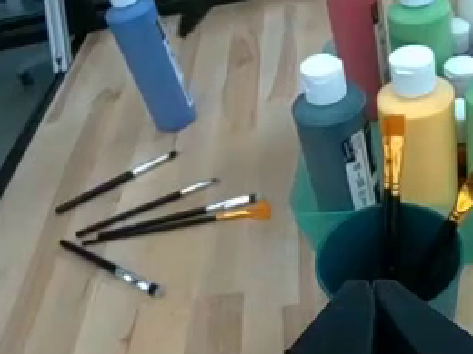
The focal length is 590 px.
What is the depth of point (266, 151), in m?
0.592
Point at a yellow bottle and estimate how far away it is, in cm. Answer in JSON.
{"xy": [415, 97], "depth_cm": 35.9}
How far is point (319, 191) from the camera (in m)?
0.415
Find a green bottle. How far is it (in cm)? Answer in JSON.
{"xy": [421, 13], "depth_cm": 44.8}
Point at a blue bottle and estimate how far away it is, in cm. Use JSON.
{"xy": [133, 15], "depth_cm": 55.6}
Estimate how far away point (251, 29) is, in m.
0.792
